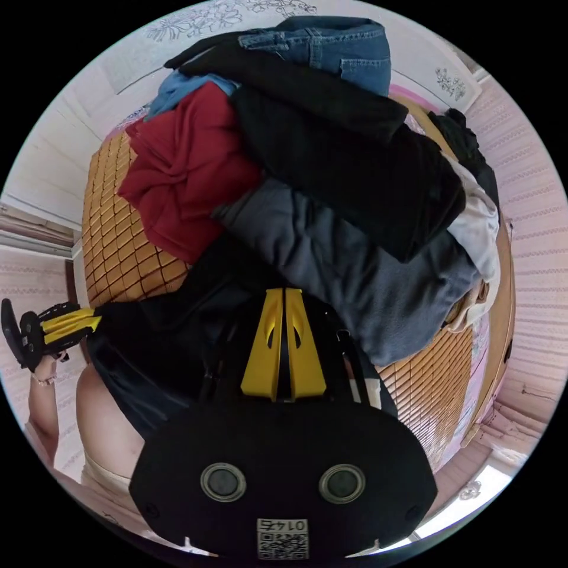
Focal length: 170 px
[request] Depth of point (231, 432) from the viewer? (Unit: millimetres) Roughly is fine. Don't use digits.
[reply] Thirty-nine millimetres.
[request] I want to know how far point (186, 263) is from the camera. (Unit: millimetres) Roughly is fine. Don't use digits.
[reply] One hundred seventy-seven millimetres.
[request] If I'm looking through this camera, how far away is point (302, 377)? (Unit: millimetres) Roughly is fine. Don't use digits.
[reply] Sixty-two millimetres.
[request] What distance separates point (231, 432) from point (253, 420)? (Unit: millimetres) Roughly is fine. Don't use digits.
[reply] Eight millimetres.
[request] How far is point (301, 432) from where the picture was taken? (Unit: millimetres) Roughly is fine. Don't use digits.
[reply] Forty millimetres.
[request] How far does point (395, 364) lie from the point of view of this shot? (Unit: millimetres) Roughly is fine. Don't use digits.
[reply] Two hundred eight millimetres.
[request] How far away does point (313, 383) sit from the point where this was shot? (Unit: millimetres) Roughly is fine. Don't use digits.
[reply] Sixty millimetres.
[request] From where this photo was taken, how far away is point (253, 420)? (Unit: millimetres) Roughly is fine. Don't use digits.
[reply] Forty-three millimetres.
